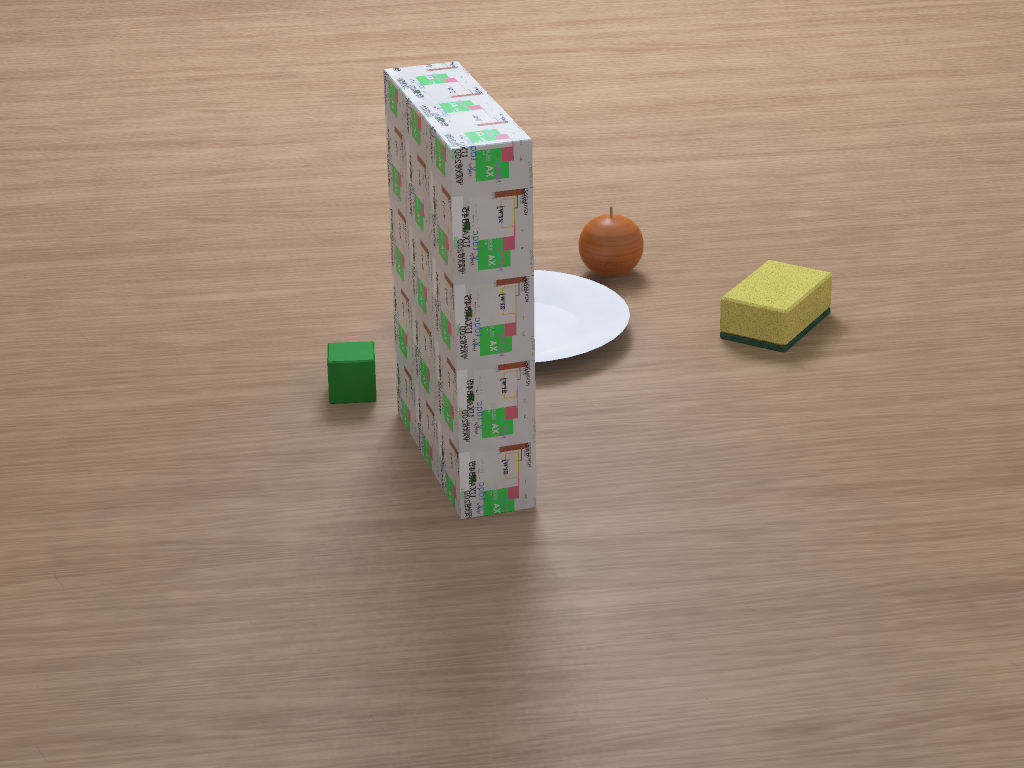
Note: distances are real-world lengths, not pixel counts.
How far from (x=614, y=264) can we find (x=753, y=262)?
0.145m

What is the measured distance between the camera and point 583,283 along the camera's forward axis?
2050mm

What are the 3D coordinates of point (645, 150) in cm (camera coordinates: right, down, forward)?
(14.4, -25.3, 241.4)

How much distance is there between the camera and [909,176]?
7.646ft

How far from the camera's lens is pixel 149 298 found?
2.073 metres

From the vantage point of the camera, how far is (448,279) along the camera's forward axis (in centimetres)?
161.6

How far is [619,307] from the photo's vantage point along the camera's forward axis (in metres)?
1.999

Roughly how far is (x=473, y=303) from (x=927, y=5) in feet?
4.805

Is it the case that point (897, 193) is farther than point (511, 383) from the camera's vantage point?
Yes

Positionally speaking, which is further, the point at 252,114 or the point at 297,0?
the point at 297,0

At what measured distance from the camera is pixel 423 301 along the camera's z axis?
1702 mm

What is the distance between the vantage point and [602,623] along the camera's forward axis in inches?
61.05

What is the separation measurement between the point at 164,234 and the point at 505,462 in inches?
26.42

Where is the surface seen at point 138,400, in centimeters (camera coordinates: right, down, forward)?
(-31.4, 1.4, 187.9)

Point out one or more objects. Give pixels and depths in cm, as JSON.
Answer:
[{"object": "sponge", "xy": [775, 306], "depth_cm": 193.6}, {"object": "box", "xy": [463, 285], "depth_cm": 160.4}]

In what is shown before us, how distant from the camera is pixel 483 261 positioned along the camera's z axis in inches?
63.02

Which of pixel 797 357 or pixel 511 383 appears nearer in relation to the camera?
pixel 511 383

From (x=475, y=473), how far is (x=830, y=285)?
0.481 metres
